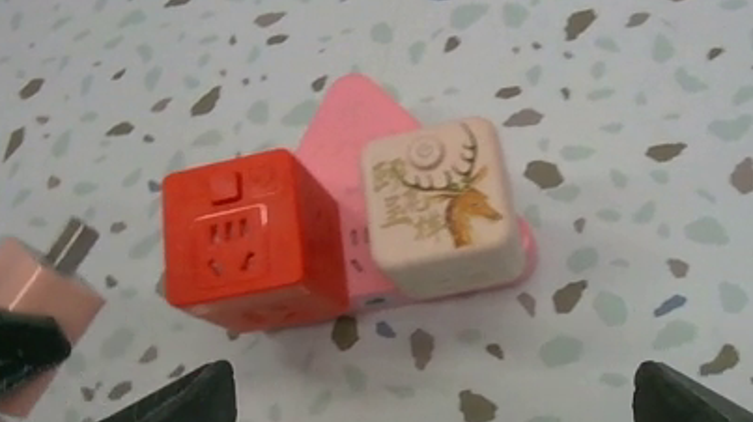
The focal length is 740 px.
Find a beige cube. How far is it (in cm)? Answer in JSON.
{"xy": [447, 236], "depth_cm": 27.7}
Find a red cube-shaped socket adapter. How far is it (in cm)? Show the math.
Position in the image: (251, 226)
Edges: (164, 250), (341, 233)
Apparent span = √((341 − 164)² + (250 − 233)²) = 178 px
Actual span ≈ 7.6 cm
Distance from the camera = focal length × actual span / apparent span = 740 × 7.6 / 178 = 31.6 cm
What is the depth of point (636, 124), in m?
0.38
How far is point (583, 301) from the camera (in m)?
0.35
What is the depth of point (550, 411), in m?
0.33
